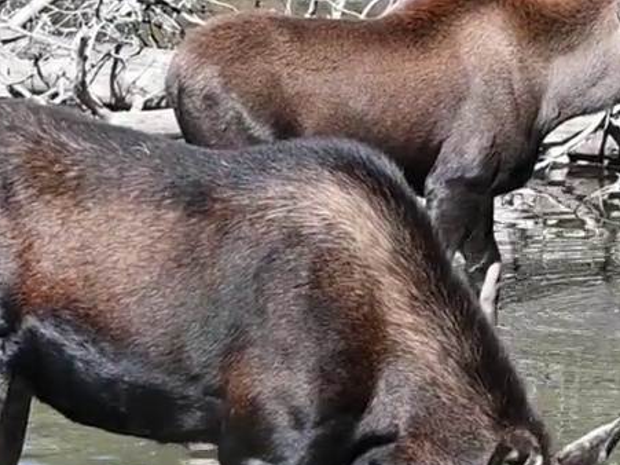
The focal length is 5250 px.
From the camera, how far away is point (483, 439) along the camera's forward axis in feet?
43.6

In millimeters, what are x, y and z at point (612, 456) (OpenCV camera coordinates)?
(1107, 818, 19203)

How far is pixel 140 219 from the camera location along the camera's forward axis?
13.8 meters

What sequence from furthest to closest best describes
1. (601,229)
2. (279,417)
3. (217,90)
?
(601,229) → (217,90) → (279,417)

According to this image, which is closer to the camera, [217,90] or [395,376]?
[395,376]

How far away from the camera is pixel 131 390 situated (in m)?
13.6

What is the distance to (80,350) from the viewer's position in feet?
44.9

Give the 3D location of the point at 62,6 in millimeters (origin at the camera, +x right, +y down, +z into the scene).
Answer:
(-1474, -1347, 31259)

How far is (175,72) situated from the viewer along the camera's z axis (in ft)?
69.4

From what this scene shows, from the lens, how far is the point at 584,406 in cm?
2038

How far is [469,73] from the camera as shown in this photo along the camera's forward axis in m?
21.9

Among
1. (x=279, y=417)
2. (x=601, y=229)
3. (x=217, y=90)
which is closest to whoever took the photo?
(x=279, y=417)

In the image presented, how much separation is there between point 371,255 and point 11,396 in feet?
4.58

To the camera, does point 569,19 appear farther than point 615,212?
No

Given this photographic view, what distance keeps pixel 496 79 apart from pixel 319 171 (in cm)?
836

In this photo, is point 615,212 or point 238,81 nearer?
point 238,81

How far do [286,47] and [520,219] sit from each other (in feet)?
21.8

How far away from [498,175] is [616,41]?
2.63 ft

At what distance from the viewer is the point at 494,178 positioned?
2221 centimetres

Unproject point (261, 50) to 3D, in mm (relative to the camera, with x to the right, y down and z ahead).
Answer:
(-195, -737, 21228)

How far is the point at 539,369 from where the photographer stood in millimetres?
21642

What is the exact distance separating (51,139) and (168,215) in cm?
59

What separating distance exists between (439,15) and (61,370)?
8427mm
